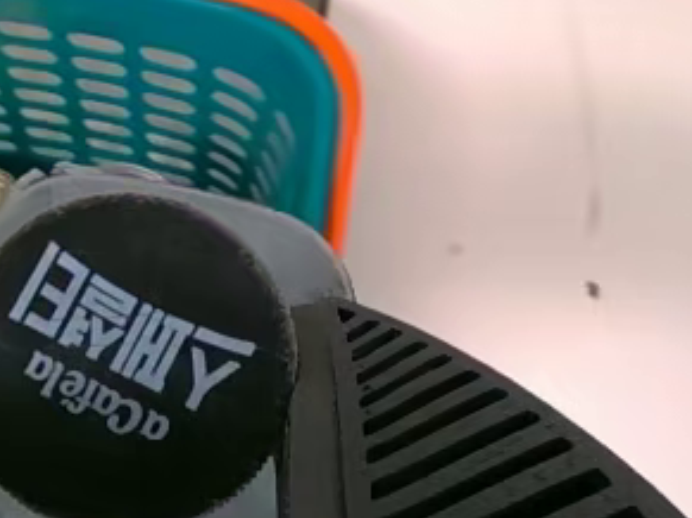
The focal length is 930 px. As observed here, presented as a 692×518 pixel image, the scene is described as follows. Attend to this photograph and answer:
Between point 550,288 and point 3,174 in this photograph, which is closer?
point 550,288

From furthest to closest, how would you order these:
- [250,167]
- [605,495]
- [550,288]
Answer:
[250,167] > [550,288] > [605,495]

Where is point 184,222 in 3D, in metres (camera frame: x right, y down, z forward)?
(-0.019, -0.004, 0.105)

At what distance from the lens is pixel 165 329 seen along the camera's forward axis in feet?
0.339

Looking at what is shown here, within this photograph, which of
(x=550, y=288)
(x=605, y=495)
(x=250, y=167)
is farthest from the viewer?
(x=250, y=167)

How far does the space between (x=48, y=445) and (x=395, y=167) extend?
31.3cm

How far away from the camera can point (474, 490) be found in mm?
91

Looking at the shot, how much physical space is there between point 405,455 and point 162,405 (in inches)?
1.10

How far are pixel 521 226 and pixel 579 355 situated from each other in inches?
2.25

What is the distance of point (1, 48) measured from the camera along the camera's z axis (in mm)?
414

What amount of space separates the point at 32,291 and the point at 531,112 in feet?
1.138

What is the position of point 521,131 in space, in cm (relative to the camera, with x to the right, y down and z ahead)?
(7.5, -5.6, 41.8)

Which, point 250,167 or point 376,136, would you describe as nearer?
point 376,136

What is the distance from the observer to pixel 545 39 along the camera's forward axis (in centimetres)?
43.3

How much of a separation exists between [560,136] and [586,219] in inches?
1.52

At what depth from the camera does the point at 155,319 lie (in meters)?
0.103

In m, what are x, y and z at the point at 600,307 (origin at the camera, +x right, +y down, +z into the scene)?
(0.102, 0.020, 0.399)

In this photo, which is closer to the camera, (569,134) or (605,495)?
(605,495)

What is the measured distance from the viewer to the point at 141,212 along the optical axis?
104mm

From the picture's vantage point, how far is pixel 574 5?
1.446 ft

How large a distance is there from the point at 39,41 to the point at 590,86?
249 millimetres

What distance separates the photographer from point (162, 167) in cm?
49.3

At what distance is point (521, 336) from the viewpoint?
0.390 meters
